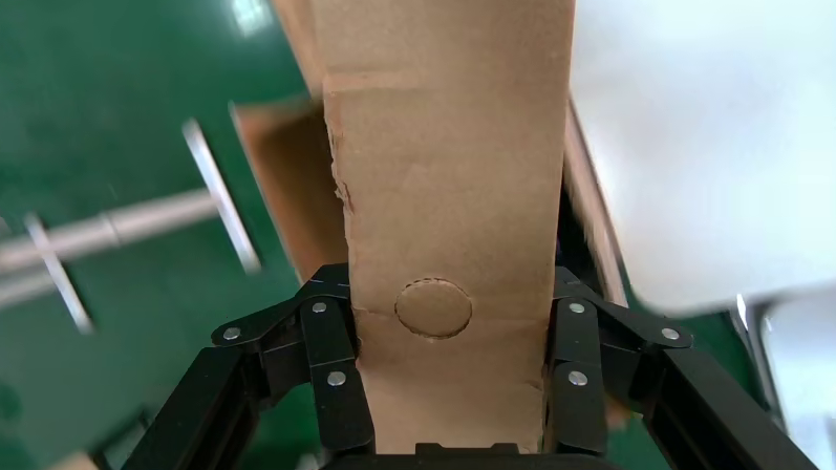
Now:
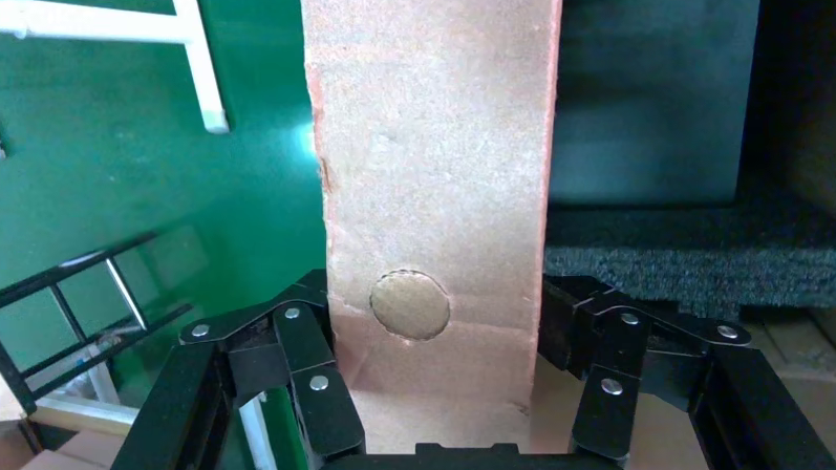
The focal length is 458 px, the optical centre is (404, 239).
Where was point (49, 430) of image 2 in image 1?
out of view
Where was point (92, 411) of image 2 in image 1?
out of view
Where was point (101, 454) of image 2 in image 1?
out of view
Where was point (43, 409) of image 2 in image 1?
out of view
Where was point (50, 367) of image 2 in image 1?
out of view
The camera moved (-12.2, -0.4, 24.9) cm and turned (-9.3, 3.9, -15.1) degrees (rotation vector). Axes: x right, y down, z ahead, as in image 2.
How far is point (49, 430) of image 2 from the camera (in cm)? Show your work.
In image 1: out of view, so can't triangulate
Depth by eye ≈ 124.9 cm
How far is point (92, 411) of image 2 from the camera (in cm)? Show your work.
In image 1: out of view, so can't triangulate
Depth by eye ≈ 120.1 cm
